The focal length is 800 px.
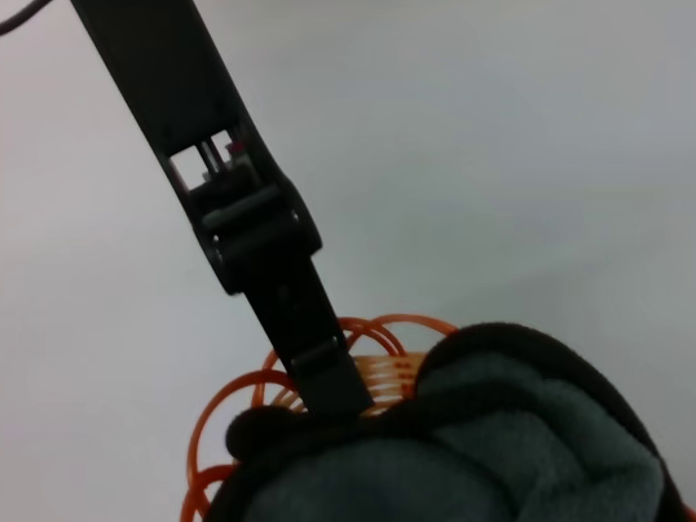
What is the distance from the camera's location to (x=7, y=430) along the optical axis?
1.173 feet

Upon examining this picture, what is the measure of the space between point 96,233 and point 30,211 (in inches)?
1.50

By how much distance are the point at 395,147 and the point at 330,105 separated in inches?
1.64

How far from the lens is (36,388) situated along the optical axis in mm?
362

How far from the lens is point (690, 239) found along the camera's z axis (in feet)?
1.167

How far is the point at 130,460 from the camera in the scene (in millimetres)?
347

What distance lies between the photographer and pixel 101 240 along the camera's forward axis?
38.2 cm

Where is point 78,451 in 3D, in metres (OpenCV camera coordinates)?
(-0.119, 0.084, 0.351)

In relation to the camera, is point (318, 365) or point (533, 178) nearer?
point (318, 365)

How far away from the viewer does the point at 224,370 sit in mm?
355

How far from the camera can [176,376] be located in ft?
1.170

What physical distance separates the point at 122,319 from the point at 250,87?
0.451 ft

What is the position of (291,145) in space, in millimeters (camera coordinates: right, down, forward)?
(-28, -57, 397)

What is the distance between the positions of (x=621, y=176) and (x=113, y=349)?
0.799ft

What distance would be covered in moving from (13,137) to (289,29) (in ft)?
0.502

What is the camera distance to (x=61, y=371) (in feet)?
1.192

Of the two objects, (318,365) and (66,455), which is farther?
(66,455)

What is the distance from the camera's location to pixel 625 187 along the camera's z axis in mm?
368

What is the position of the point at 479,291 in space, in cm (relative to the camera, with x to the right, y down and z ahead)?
(5.8, 1.3, 35.8)

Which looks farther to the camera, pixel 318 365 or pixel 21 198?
pixel 21 198

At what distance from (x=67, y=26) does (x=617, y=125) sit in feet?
0.924
